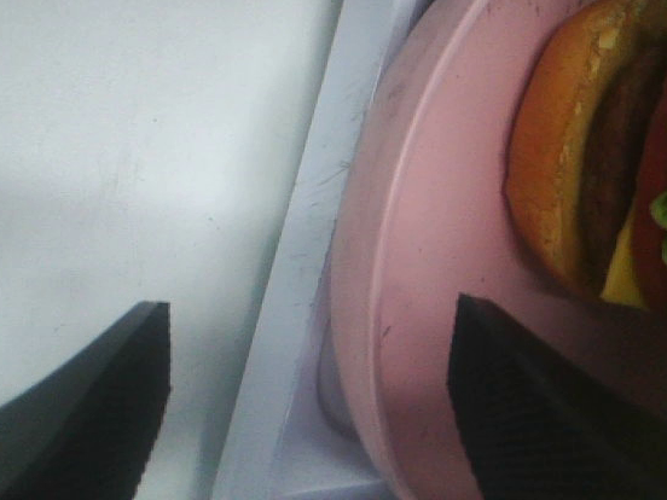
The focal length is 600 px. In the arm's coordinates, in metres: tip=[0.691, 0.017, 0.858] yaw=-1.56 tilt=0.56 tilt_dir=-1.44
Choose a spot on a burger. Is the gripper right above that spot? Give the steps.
Burger: pixel (602, 150)
Going straight down, the gripper lands at: (142, 200)
Gap right in the picture ≈ 0.133 m
Gap up in the picture ≈ 0.018 m
Picture right, in the arm's axes = (cos(yaw), sin(yaw)) = (cos(-1.56), sin(-1.56)) = (0.011, -1.000)
Picture up, in the arm's axes = (-sin(yaw), cos(yaw)) = (1.000, 0.011)
Move = gap right × picture right + gap up × picture up = 0.133 × (0.011, -1.000) + 0.018 × (1.000, 0.011) = (0.019, -0.133) m
Goal = tip + move = (0.691, 0.017) + (0.019, -0.133) = (0.710, -0.116) m
Distance to move = √(0.019² + (-0.133)²) = 0.134 m
Lined up (within 0.02 m)? 0.134 ≥ 0.02, so no
